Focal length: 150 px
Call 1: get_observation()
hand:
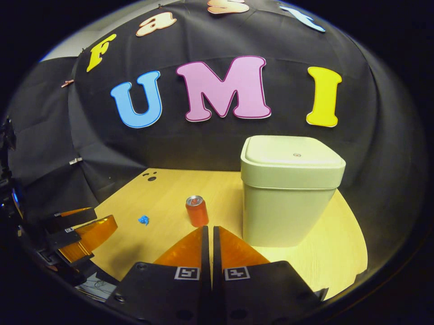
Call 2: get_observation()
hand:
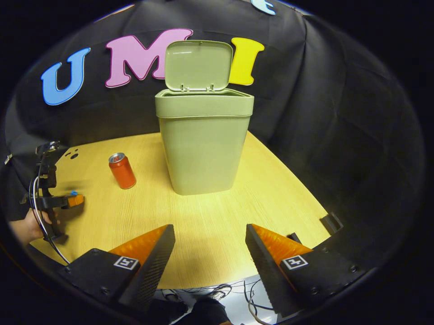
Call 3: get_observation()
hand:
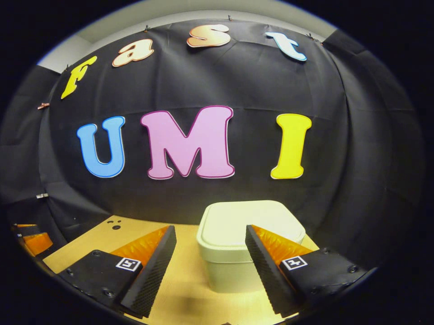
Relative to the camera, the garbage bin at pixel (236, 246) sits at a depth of 0.19m.
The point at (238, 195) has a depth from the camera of 0.59m.
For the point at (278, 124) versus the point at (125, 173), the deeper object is the point at (125, 173).
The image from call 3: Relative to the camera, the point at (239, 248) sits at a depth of 0.18m.
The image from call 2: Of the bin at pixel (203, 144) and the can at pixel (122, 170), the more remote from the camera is the can.
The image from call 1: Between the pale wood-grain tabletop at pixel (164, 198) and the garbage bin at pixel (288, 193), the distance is 0.55m.
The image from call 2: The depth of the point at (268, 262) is 0.07m.
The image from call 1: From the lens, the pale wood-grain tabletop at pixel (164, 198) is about 0.62m away.
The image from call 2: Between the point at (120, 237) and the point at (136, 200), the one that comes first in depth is the point at (120, 237).
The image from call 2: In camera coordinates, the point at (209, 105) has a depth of 0.25m.
